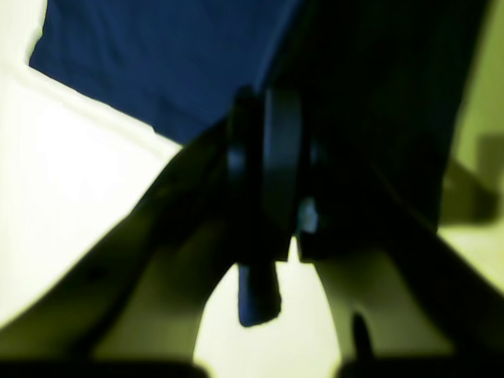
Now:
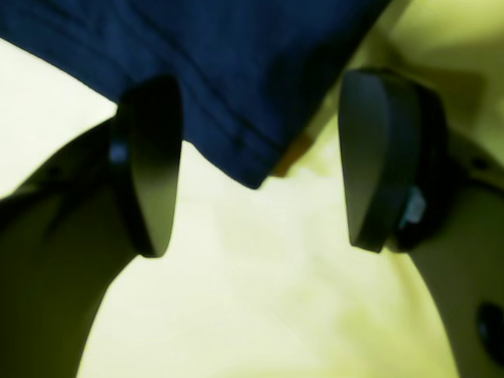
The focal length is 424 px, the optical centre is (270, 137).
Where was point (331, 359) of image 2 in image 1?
out of view
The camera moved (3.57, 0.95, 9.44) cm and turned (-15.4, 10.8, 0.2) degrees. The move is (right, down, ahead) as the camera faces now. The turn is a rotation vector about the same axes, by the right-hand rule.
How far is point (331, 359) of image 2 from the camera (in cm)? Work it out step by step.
In image 1: out of view, so can't triangulate
Depth by eye ≈ 20.2 cm
